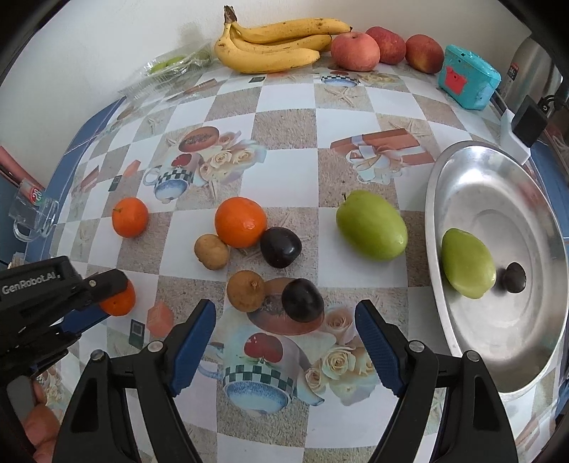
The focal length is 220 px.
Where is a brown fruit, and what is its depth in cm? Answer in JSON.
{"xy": [245, 286], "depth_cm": 13.0}
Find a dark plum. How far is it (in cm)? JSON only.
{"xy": [281, 246], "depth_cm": 13.7}
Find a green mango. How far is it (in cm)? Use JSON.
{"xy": [368, 222], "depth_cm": 11.9}
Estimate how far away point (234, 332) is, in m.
0.140
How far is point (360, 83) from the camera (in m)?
0.212
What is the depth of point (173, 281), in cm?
16.0
